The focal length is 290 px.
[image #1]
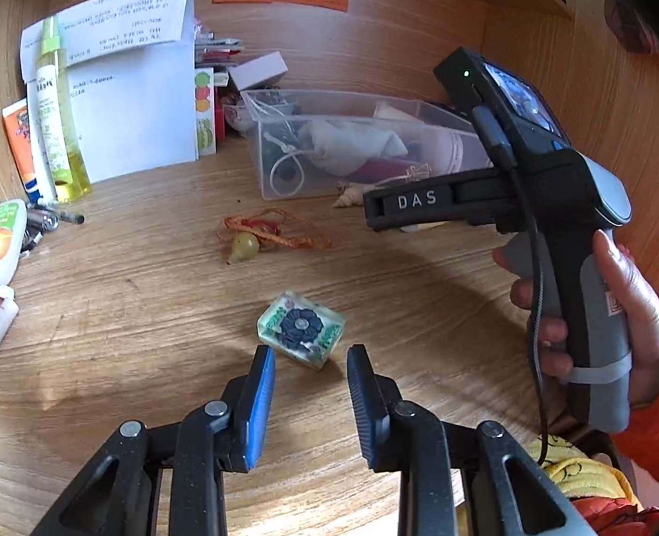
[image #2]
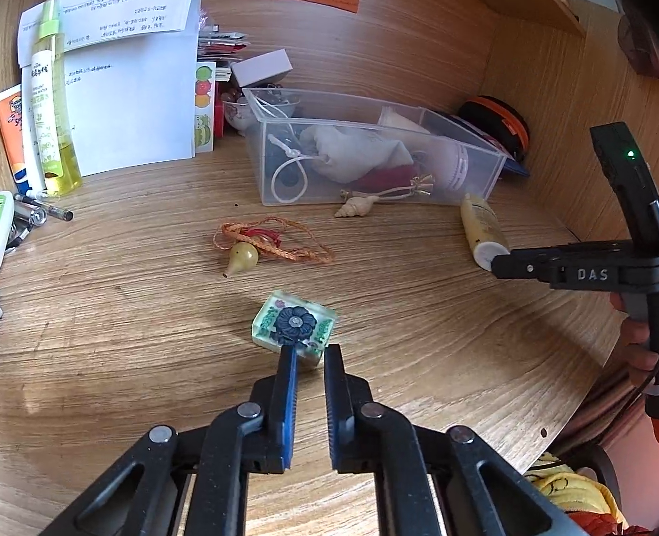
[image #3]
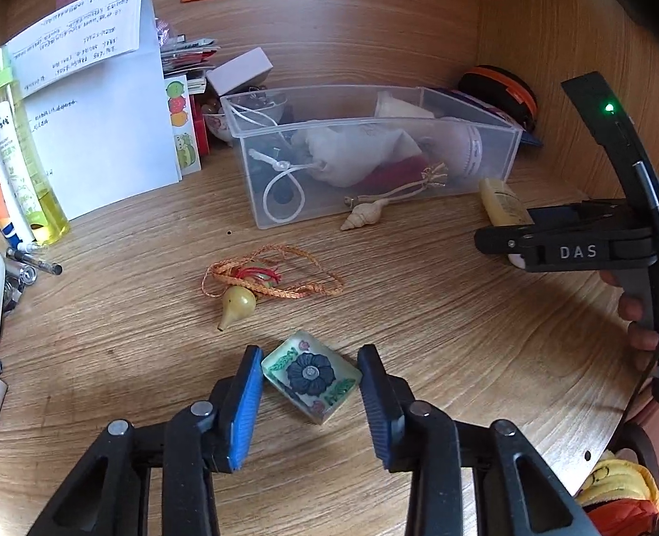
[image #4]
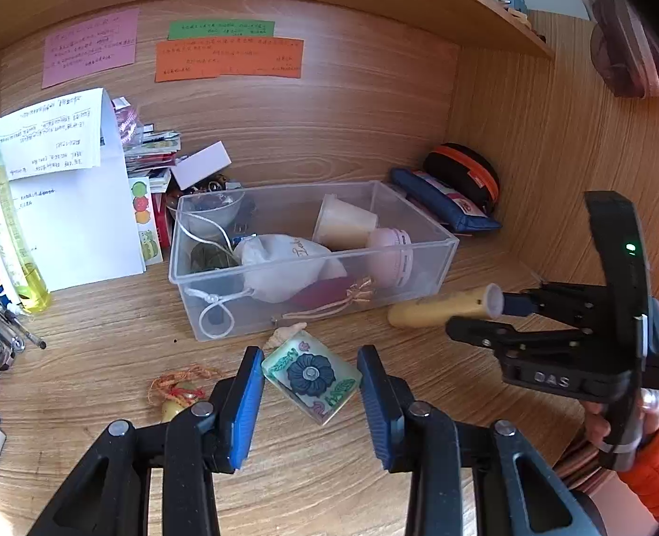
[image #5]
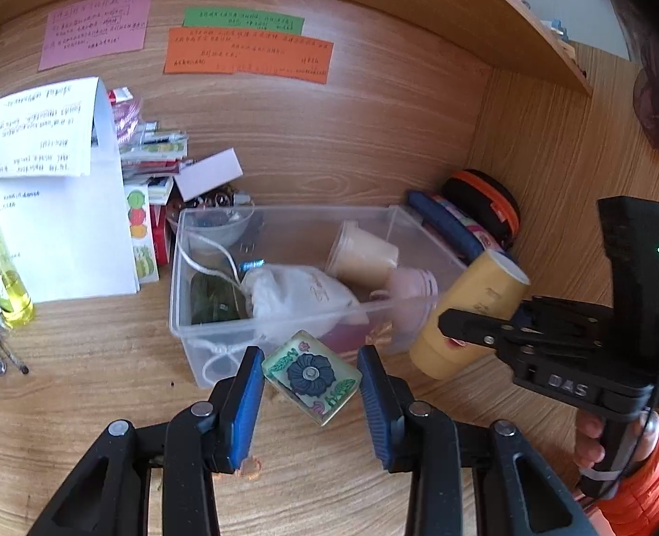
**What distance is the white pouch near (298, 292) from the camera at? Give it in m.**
0.223

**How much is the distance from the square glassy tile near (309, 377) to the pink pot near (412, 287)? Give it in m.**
0.161

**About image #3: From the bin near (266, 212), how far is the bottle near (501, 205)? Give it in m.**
0.176

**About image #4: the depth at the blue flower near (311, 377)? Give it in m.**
0.109

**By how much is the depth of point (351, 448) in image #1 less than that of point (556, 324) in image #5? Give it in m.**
0.055

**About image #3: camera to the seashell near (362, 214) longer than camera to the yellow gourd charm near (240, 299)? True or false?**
true

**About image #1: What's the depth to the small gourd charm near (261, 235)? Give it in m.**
0.173

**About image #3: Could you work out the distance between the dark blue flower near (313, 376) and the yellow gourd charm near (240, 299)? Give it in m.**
0.052

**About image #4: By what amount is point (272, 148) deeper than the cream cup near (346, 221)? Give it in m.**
0.097

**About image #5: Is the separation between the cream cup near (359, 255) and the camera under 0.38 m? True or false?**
true

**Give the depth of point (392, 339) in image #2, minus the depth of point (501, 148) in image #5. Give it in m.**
-0.273

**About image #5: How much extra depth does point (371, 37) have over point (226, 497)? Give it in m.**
0.177

